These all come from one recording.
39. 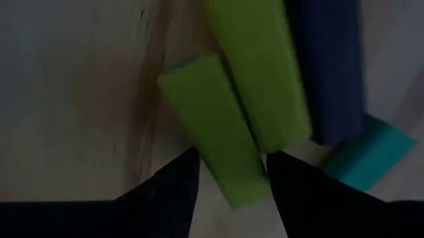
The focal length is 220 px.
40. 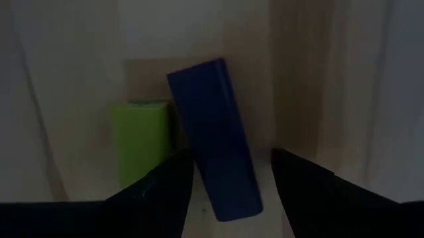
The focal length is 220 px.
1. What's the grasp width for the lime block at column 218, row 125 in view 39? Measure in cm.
2.4 cm.
